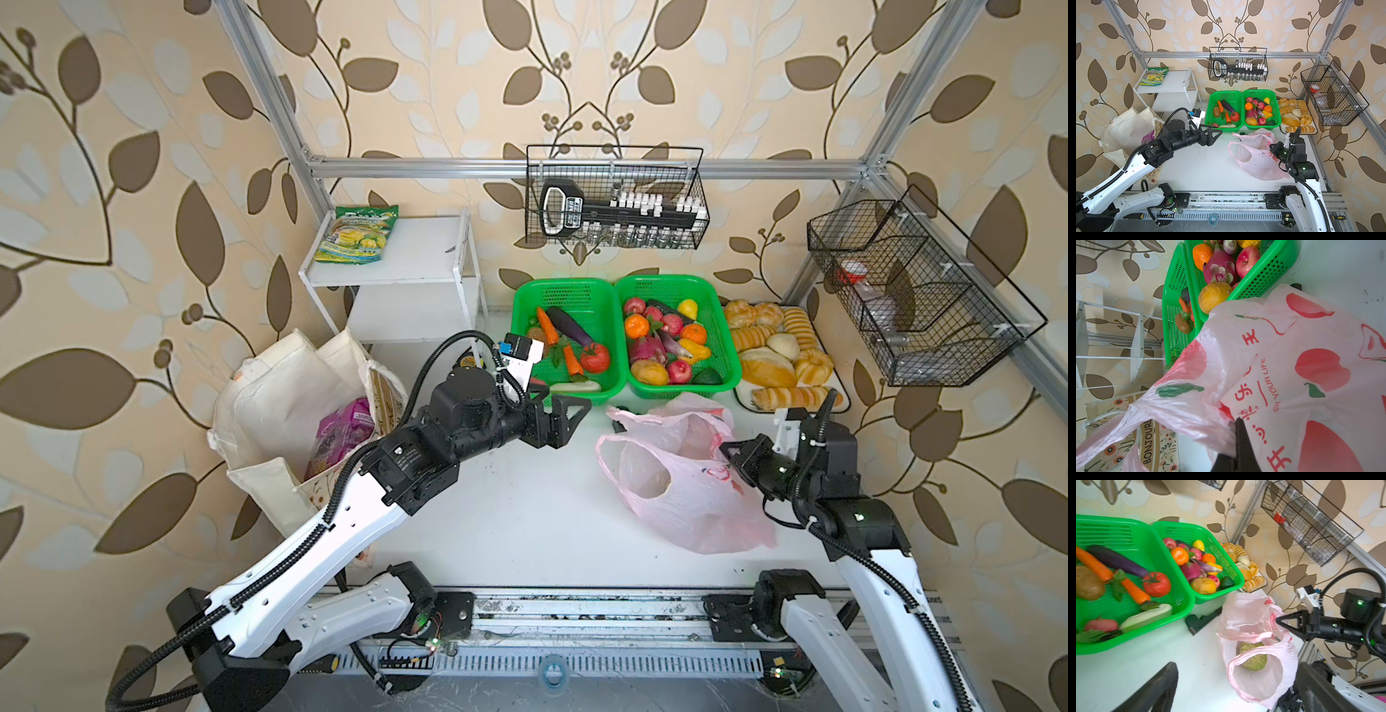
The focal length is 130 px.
Lateral offset, tool tip to the potato @ [1084, 582]? I need it in millimetres. Reply in plain English.
368mm left, more or less.

How far in front of the tool tip does the potato @ [1084, 582] sit along the approach axis, ignoring sideways offset? I need it in millimetres. Reply in plain English.
The potato @ [1084, 582]: 237mm.

